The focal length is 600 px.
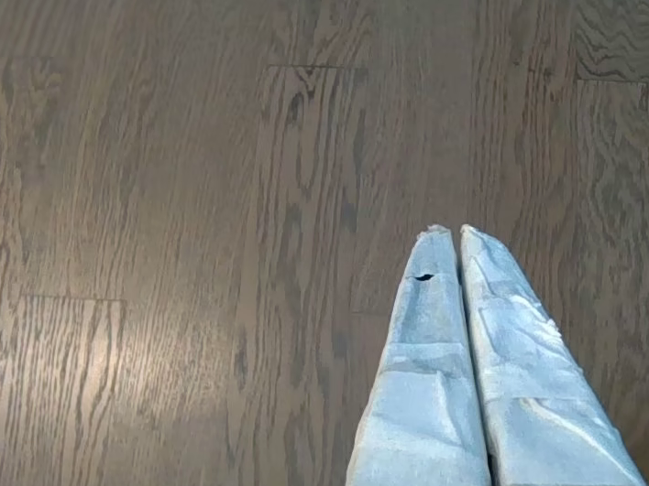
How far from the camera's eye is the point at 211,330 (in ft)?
2.353

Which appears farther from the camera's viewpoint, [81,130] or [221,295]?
[81,130]

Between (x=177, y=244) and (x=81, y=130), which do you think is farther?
(x=81, y=130)

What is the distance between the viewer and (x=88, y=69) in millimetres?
835

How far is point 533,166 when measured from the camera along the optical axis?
71.4 centimetres

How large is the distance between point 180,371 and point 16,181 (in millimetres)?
326

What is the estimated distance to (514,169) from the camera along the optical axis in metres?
0.716

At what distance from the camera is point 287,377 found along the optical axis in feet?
2.263

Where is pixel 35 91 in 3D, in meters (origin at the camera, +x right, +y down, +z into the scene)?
(-0.370, -0.195, 0.836)

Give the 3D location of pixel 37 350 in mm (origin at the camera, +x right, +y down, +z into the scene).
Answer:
(-336, 129, 742)

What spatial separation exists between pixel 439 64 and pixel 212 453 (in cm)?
55.1

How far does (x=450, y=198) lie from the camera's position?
28.29 inches

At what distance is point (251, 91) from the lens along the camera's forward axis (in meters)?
0.794

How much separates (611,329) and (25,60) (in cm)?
82.1

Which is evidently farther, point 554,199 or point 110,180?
point 110,180

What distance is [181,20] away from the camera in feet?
2.748

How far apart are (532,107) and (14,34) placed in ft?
2.263

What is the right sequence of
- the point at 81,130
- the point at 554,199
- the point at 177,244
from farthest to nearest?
the point at 81,130 > the point at 177,244 > the point at 554,199

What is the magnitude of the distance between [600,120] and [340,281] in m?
0.383

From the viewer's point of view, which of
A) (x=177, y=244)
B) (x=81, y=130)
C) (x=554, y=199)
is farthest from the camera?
(x=81, y=130)

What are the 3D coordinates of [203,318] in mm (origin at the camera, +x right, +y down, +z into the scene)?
(-142, 92, 723)

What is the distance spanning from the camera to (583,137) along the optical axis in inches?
28.10

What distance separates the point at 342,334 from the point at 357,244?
0.360 ft
